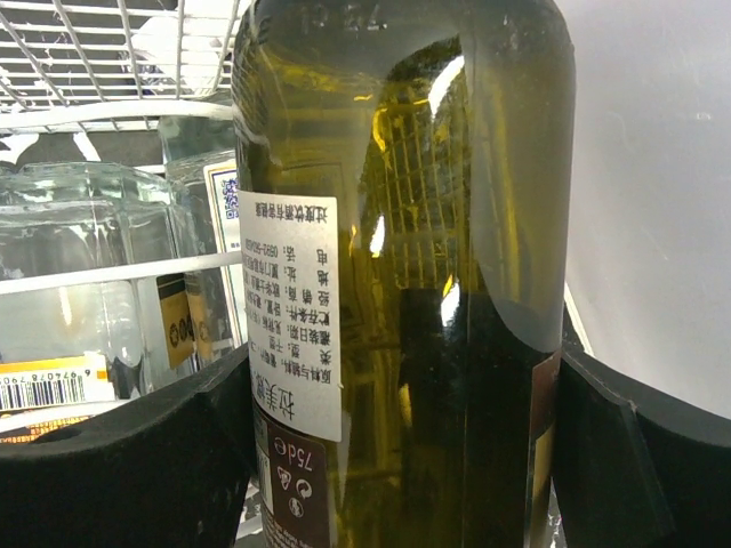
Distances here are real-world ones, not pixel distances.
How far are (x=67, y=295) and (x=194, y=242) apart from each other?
0.139 ft

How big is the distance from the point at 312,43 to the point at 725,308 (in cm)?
29.1

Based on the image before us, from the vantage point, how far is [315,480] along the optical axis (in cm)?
9.2

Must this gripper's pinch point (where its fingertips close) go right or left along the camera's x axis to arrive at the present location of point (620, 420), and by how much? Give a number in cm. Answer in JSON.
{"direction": "right", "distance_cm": 3.0}

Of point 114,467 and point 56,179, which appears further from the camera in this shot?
point 56,179

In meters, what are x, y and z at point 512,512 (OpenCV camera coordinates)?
(0.028, 0.045, 0.091)

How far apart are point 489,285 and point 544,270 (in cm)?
1.2

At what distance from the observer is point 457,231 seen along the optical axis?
0.260 ft

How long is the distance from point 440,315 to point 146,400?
2.32 inches

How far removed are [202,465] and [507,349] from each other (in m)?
0.059

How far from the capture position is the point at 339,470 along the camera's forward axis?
3.52 inches

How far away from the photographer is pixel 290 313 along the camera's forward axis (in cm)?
8.7

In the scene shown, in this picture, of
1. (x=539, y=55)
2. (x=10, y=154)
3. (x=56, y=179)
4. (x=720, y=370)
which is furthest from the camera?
(x=720, y=370)

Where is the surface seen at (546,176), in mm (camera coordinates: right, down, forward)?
(31, -17, 83)

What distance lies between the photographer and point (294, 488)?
9.5 cm

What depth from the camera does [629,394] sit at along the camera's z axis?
87 mm

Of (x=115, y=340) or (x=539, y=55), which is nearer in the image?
(x=539, y=55)

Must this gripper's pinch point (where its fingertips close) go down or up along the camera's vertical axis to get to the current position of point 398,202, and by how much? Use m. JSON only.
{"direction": "up", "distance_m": 0.032}

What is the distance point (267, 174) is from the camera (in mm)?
85

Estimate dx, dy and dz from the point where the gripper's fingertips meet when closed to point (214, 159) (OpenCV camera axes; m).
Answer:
(-0.065, -0.061, 0.030)

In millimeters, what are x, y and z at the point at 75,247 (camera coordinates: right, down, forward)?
(-94, -9, 171)

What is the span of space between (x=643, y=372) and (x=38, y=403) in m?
0.363

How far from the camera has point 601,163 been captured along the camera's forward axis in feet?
0.993

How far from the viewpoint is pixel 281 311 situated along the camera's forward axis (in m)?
0.089

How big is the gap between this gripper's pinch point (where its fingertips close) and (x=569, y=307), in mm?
252

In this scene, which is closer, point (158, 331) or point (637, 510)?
point (637, 510)

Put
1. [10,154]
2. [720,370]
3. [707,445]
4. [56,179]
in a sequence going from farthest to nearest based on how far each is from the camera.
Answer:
[720,370]
[10,154]
[56,179]
[707,445]
